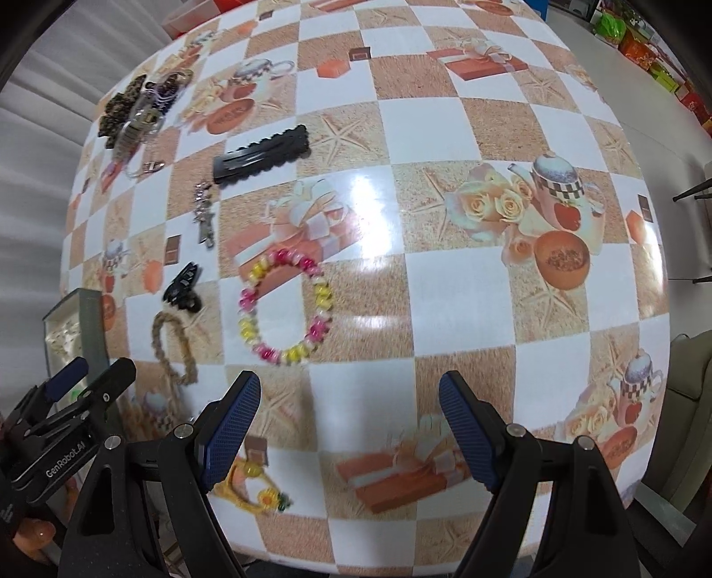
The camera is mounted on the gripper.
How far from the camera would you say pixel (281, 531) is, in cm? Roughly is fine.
17
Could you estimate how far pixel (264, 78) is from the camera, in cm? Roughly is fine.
19
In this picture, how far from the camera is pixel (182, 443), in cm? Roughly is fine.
7
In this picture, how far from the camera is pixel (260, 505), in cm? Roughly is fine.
17
